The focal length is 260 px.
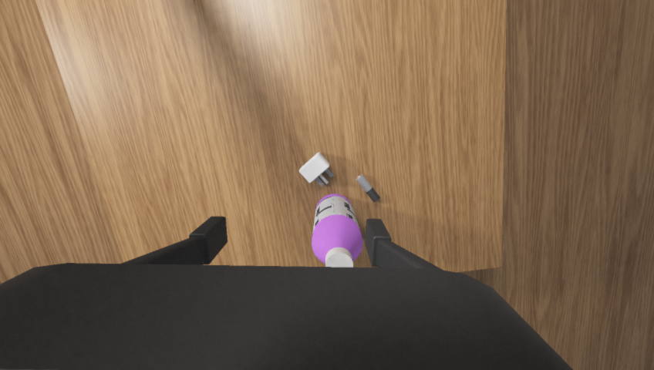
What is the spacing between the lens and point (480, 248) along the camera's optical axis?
46.8 cm

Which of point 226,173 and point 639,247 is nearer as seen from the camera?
point 226,173

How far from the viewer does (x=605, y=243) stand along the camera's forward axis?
1175 mm

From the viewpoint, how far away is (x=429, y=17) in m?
0.385

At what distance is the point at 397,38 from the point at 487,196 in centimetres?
30.0

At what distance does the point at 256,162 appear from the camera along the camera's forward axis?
43.3 centimetres

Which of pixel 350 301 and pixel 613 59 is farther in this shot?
pixel 613 59

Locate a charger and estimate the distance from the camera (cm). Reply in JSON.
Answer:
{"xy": [316, 169], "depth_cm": 40.3}

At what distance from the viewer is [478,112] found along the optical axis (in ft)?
1.364

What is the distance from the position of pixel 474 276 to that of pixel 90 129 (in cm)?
142.7

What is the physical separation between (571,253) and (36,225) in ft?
7.901

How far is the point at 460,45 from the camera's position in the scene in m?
0.394

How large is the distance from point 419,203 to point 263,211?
270 mm

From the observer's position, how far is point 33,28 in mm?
979

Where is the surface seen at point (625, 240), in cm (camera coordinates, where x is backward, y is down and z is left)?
(-117.2, 25.2, -134.3)

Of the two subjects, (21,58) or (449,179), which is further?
(21,58)

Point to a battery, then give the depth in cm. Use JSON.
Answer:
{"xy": [368, 188], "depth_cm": 42.9}

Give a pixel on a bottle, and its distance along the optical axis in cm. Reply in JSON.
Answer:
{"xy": [336, 232], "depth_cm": 31.0}

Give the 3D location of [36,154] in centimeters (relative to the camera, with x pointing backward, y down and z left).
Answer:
(-108.5, -12.7, 121.1)

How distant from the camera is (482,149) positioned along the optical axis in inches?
16.88
